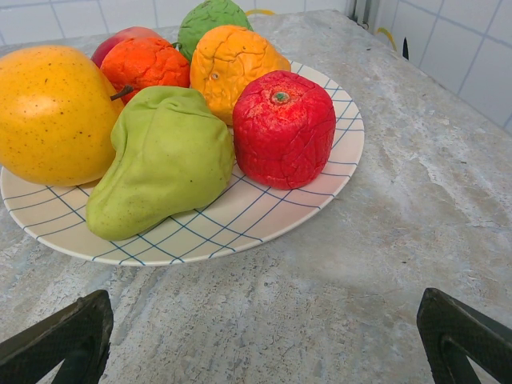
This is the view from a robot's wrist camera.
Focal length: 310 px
Operator: At which pixel can you see a green pear, and how far away, in centimetres?
Robot: (164, 161), 13.9 cm
Operator: Where in the image do you see a red apple, and how far from the camera (in centimetres)?
Robot: (284, 128), 15.0 cm
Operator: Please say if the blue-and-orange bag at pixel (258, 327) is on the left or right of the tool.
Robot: I don't see any blue-and-orange bag in this image.
Operator: Where in the image can you see a green apple?
Robot: (209, 18)
Operator: In this image, is the big yellow-orange fruit at pixel (52, 113) less than 30 cm from the tips of the fingers?
Robot: yes
